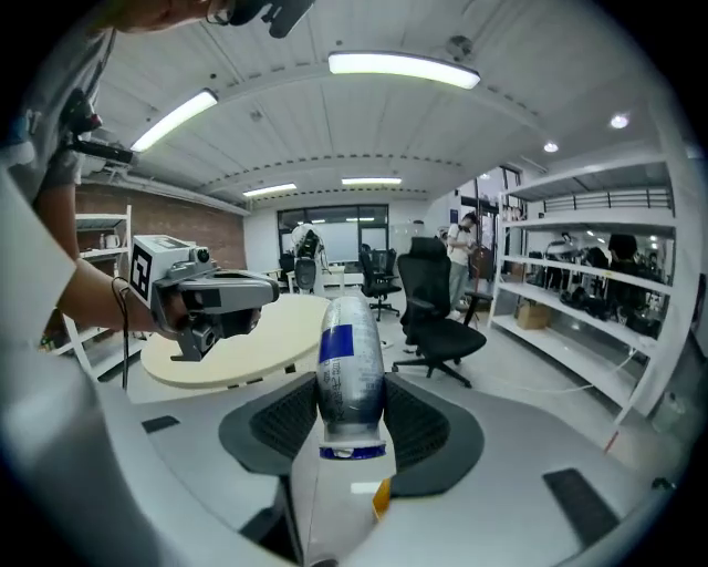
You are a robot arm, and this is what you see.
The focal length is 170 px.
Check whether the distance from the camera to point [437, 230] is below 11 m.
Yes.
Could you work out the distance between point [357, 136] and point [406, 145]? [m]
0.87
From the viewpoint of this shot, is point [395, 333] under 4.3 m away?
Yes.
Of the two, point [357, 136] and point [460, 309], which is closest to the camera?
point [357, 136]
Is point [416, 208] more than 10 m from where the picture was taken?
No.
